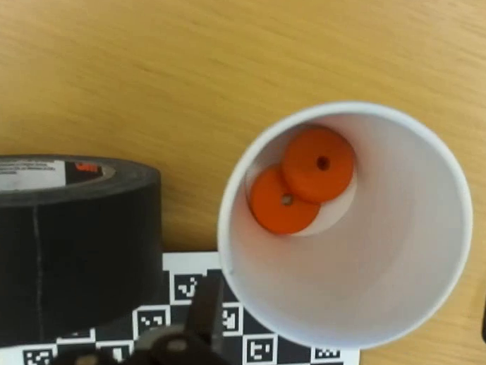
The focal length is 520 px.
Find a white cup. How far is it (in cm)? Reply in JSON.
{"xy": [404, 250], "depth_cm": 21.5}
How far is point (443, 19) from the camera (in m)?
0.26
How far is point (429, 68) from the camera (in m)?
0.27
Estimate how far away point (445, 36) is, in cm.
26.6
